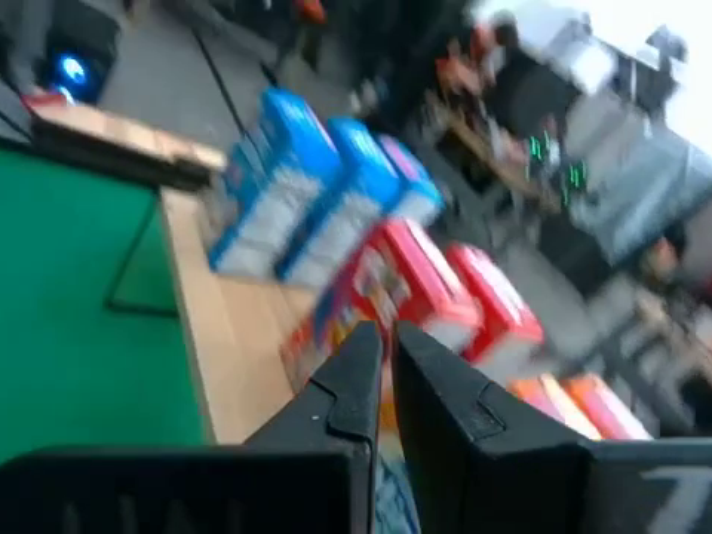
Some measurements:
the point at <129, 95> distance from viewpoint ... 2.5 m
the point at <662, 392> distance from viewpoint ... 2.5 m
the point at <672, 215> distance from viewpoint ... 3.9 m
the point at <638, 217> distance from viewpoint ... 4.0 m
